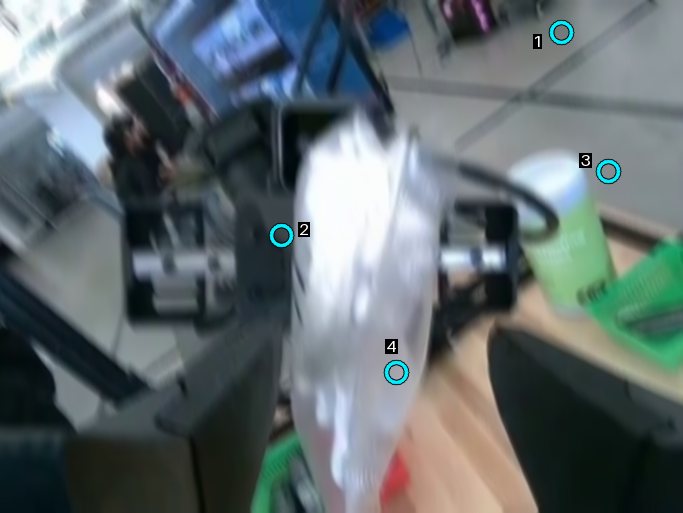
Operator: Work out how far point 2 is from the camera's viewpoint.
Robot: 0.19 meters.
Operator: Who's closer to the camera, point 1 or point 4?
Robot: Point 4.
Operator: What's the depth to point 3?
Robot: 2.21 meters.
